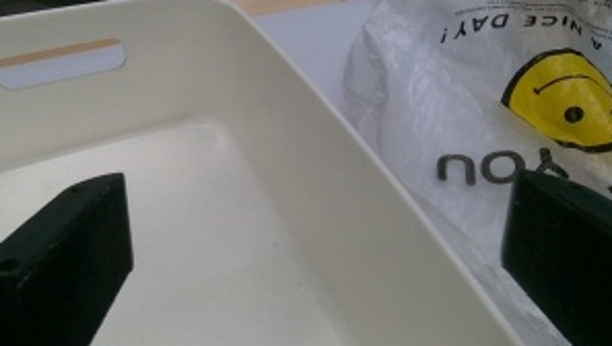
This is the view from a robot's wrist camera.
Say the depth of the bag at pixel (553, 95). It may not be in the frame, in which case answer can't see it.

34.1 cm from the camera.

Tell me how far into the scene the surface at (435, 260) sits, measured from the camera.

15.8 cm or so.

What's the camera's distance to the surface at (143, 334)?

About 21.0 cm.

